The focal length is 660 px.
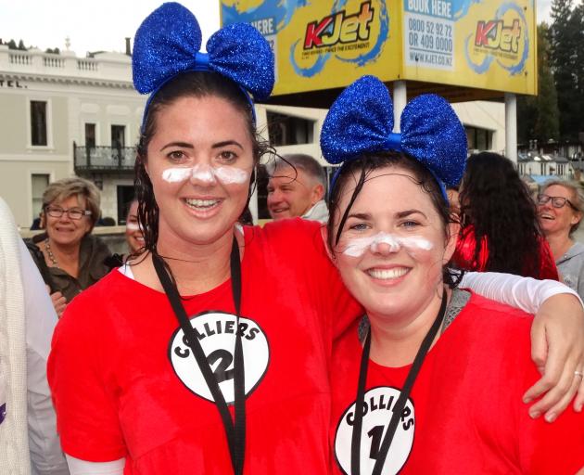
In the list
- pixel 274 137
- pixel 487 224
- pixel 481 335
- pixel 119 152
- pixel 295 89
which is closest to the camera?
pixel 481 335

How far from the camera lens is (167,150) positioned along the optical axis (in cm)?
171

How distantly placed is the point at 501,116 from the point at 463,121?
2796 mm

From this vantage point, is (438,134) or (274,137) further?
(274,137)

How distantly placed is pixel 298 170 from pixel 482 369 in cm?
379

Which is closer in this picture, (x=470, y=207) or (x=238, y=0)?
(x=470, y=207)

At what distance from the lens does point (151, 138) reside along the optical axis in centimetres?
176

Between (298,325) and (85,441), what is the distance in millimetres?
598

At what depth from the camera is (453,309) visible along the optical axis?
1.63 metres

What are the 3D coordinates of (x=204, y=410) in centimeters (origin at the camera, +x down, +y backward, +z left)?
(42, -158, 21)

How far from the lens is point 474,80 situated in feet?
19.3

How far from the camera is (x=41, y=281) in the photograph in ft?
6.25

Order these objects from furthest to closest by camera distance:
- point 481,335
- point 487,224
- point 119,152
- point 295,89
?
point 119,152 → point 295,89 → point 487,224 → point 481,335

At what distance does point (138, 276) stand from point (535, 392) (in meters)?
1.00

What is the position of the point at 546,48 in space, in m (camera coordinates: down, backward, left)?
(-16.03, -55.75, -21.63)

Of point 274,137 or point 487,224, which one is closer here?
point 274,137

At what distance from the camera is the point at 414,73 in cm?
523

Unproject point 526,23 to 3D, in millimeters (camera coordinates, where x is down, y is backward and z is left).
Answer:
(-2028, -6227, -2222)

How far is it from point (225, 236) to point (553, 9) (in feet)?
233

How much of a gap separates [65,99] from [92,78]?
145cm

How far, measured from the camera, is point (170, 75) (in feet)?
5.74

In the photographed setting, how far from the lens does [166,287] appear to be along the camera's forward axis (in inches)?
66.4

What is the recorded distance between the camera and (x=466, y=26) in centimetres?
568
